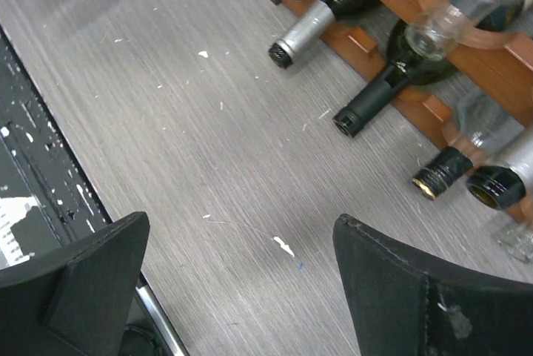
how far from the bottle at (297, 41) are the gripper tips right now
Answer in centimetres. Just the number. 23.3
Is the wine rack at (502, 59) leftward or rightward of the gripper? right
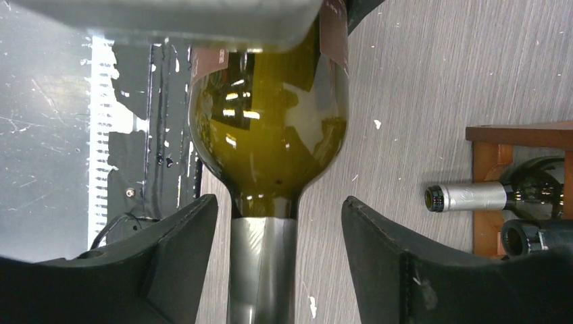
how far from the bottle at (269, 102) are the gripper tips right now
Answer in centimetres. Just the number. 5.9
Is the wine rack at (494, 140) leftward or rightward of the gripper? right
